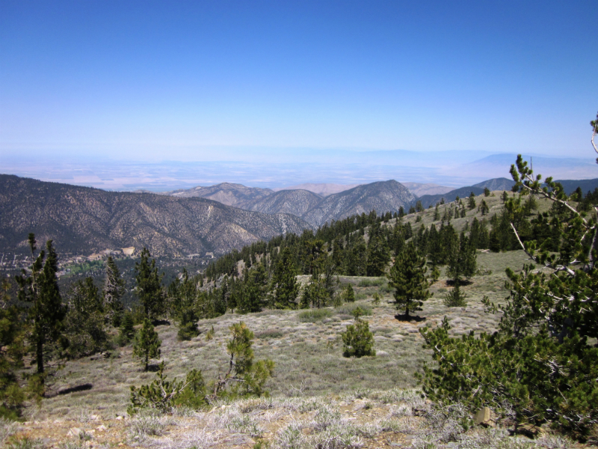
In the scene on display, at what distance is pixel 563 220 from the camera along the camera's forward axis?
7.47 meters

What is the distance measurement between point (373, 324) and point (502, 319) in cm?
1234

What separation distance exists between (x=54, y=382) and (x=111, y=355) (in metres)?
9.04

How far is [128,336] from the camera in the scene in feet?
96.5

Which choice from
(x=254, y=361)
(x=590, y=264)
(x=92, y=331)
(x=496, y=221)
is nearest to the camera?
(x=590, y=264)

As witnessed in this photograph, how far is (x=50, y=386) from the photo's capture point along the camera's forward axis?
1634 cm

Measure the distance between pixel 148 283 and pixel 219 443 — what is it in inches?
1156

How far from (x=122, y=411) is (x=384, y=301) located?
31.4 m

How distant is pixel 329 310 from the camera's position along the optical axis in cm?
3022

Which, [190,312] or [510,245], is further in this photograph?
[510,245]

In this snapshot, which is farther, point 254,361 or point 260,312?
point 260,312

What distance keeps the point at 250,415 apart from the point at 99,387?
46.6ft

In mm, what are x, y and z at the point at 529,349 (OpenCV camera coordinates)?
(4934, 2663, 6230)

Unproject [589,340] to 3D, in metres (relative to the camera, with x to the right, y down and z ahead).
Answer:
(17.67, 7.03, 17.72)

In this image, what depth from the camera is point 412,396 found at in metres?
9.06

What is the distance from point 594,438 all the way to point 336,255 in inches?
2647

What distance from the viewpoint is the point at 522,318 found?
1122 cm

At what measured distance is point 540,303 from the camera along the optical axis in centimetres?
686

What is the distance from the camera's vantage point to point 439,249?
201 feet

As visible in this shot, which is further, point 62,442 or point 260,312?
point 260,312

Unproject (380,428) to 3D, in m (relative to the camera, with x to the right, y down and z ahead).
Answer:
(1.82, 4.54, 6.49)

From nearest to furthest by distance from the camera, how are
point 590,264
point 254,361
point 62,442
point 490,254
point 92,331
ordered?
point 62,442 < point 590,264 < point 254,361 < point 92,331 < point 490,254

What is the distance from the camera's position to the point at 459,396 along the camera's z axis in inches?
279
